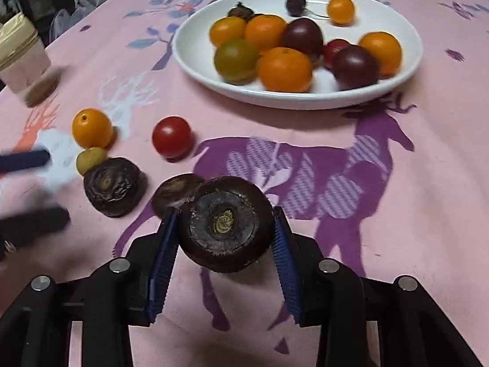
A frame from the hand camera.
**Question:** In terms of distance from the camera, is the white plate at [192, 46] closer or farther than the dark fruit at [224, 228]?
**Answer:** farther

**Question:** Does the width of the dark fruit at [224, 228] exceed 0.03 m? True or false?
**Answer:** true

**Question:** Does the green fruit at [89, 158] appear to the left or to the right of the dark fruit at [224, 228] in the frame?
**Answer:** left

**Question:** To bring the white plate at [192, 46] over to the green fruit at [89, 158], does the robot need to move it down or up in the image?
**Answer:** down

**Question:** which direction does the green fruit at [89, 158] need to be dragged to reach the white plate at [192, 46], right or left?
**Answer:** right

